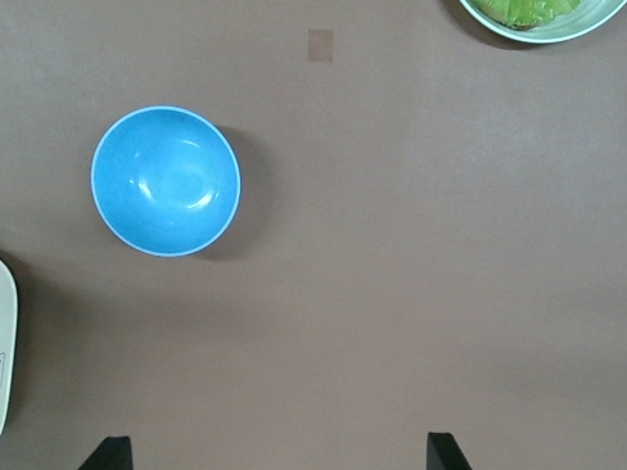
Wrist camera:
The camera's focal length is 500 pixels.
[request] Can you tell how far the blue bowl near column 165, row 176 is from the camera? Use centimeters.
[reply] 48.8 centimeters
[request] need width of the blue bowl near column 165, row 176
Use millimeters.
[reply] 132 millimeters
